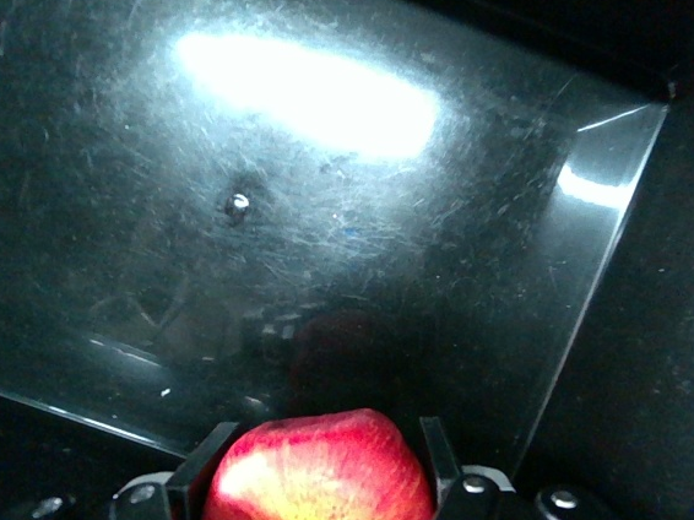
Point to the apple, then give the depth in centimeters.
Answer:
(316,485), 12.1 centimeters

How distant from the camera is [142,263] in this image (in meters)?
0.193

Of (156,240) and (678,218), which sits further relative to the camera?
(156,240)

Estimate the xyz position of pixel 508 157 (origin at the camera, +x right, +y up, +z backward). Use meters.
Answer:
(0.063, 0.040, -0.184)

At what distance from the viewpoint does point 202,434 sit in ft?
0.655

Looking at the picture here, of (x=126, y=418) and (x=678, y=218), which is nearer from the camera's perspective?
(x=678, y=218)

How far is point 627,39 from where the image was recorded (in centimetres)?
16.7

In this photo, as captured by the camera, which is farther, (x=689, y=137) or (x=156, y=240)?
(x=156, y=240)

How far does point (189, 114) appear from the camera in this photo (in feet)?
0.610

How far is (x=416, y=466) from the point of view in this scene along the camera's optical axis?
13.3cm

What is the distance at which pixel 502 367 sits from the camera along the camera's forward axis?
0.194 m

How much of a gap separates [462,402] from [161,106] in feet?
0.557

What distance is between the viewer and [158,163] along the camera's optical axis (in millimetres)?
189

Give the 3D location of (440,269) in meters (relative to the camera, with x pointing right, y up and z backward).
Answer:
(0.038, -0.004, -0.190)

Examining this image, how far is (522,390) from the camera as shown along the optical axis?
0.195 metres

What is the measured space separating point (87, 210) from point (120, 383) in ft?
0.236

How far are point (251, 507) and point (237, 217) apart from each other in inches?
4.24

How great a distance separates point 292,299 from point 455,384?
2.98 inches
